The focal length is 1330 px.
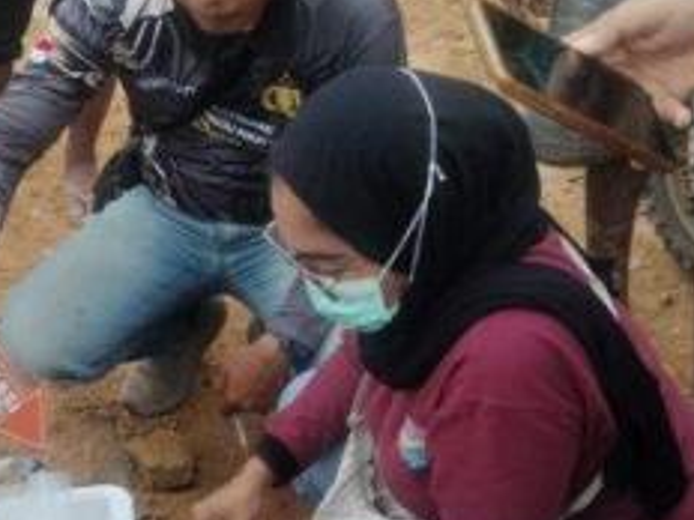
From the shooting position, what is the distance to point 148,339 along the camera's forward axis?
294 cm

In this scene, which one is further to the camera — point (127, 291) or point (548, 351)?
point (127, 291)

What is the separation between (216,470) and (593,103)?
150 cm

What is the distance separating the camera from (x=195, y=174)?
285 cm

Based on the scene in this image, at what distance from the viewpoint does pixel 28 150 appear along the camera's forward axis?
274cm

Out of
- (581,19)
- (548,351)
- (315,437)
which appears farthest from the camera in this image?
(581,19)

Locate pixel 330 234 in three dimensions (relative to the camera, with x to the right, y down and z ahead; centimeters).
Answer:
(-2, -4, 191)

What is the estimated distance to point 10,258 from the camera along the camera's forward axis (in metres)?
3.74

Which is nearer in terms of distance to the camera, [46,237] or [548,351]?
[548,351]

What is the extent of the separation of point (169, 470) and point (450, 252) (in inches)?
53.5

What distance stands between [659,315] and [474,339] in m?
1.99

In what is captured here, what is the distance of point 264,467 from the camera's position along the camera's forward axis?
2.39 m

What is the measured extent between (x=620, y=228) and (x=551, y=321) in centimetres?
177

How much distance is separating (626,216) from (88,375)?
1.44 meters

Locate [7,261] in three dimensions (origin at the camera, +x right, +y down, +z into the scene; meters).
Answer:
(-0.96, 0.00, 3.73)

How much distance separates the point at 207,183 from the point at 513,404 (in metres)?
1.24

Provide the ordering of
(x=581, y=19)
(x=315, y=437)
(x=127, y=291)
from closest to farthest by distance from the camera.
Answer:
(x=315, y=437) < (x=127, y=291) < (x=581, y=19)

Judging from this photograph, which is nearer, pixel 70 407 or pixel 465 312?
pixel 465 312

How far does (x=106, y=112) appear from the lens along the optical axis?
4088 mm

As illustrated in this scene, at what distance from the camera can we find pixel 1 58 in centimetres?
355

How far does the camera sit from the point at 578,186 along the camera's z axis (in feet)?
13.7

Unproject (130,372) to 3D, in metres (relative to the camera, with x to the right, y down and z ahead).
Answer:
(-0.53, 0.27, 3.24)

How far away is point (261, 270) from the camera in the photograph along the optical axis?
287 cm
